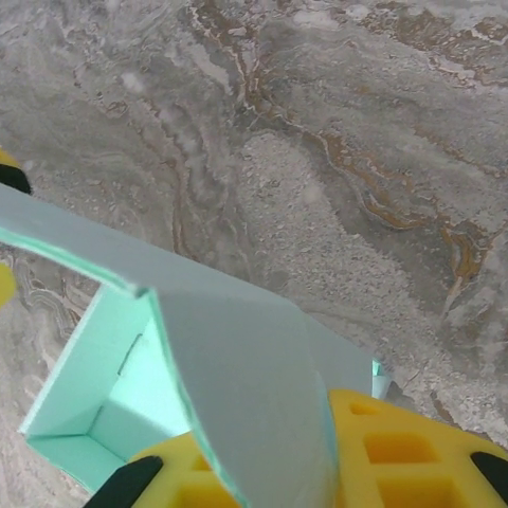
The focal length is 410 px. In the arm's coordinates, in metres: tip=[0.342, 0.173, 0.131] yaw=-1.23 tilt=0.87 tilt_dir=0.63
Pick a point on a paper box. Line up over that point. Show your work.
Paper box: pixel (179, 348)
Spot straight below the gripper: (316, 410)
Gap right in the picture ≈ 0.003 m
Gap up in the picture ≈ 0.005 m
Picture right, in the arm's axes = (cos(yaw), sin(yaw)) = (cos(-1.23), sin(-1.23)) = (0.334, -0.942)
Picture up, in the arm's axes = (-sin(yaw), cos(yaw)) = (0.942, 0.334)
Move = gap right × picture right + gap up × picture up = 0.003 × (0.334, -0.942) + 0.005 × (0.942, 0.334) = (0.006, -0.001) m
Target = tip + move = (0.342, 0.173) + (0.006, -0.001) = (0.348, 0.172) m
Length of the move = √(0.006² + (-0.001)²) = 0.006 m
Lined up before moving (within 0.02 m)? 0.006 < 0.02, so yes
